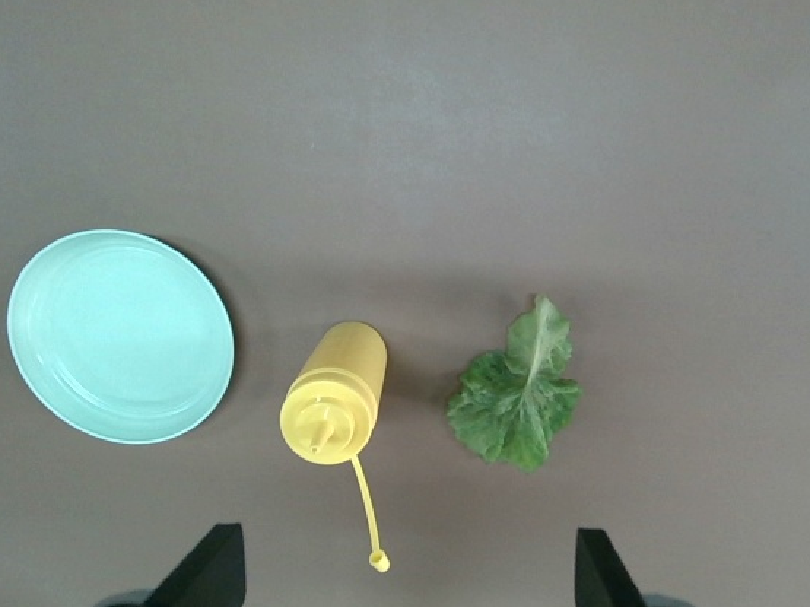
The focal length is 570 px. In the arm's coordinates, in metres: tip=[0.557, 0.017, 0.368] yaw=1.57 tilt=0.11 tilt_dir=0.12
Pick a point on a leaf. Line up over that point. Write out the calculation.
Leaf: pixel (513, 401)
Where the gripper would land: (431, 309)
Gap right in the image ≈ 0.075 m
Gap up in the image ≈ -0.086 m
Image right, in the arm's axes = (cos(yaw), sin(yaw)) = (cos(1.57), sin(1.57)) = (0.001, 1.000)
Image up, in the arm's axes = (-sin(yaw), cos(yaw)) = (-1.000, 0.001)
Move = gap right · image right + gap up · image up = 0.075 · (0.001, 1.000) + (-0.086) · (-1.000, 0.001) = (0.086, 0.075) m
Target = tip + move = (0.557, 0.017) + (0.086, 0.075) = (0.643, 0.092) m
Length of the move = √(0.086² + 0.075²) = 0.114 m
Lined up to begin with (within 0.02 m)? 0.114 ≥ 0.02, so no
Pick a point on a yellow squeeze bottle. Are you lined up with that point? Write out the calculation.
Yellow squeeze bottle: pixel (330, 404)
Where the gripper would land: (431, 309)
Gap right in the image ≈ -0.064 m
Gap up in the image ≈ -0.031 m
Image right, in the arm's axes = (cos(yaw), sin(yaw)) = (cos(1.57), sin(1.57)) = (0.001, 1.000)
Image up, in the arm's axes = (-sin(yaw), cos(yaw)) = (-1.000, 0.001)
Move = gap right · image right + gap up · image up = -0.064 · (0.001, 1.000) + (-0.031) · (-1.000, 0.001) = (0.031, -0.064) m
Target = tip + move = (0.557, 0.017) + (0.031, -0.064) = (0.588, -0.047) m
Length of the move = √(0.031² + (-0.064)²) = 0.071 m
Lined up (within 0.02 m)? 0.071 ≥ 0.02, so no
